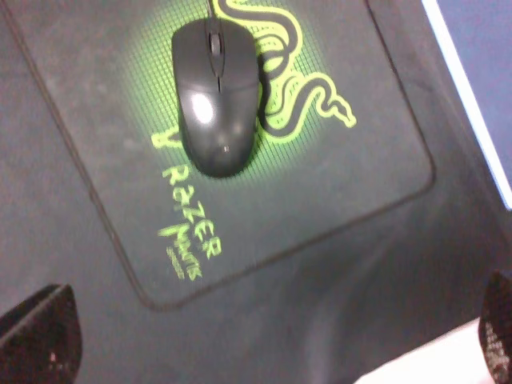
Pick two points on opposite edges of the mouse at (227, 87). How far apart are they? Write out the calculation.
Real size ≈ 5.3 cm
Opposite edges: (177, 93), (257, 85)
Apparent size = sqrt((257 - 177)^2 + (93 - 85)^2) = 80 px
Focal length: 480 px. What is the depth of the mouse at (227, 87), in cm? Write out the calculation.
Distance from the camera = focal length * real size / apparent size = 480 * 5.3 / 80 = 31.8 cm
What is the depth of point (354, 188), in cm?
37.3
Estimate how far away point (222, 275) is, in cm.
35.5
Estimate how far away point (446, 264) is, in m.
0.389
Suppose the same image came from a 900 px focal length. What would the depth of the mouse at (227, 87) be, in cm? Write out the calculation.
Distance from the camera = focal length * real size / apparent size = 900 * 5.3 / 80 = 59.6 cm
